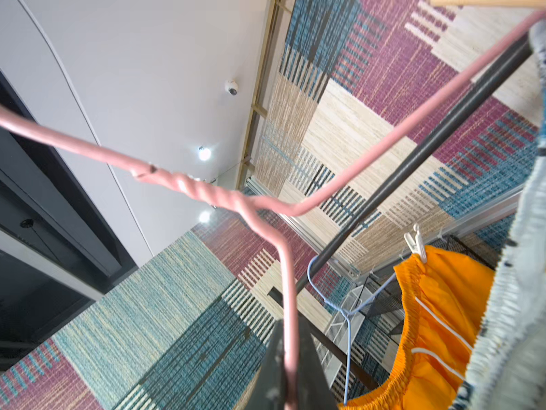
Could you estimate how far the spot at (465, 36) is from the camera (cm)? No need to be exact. 33
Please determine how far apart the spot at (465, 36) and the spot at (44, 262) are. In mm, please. 2629
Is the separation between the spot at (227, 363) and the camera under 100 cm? Yes.
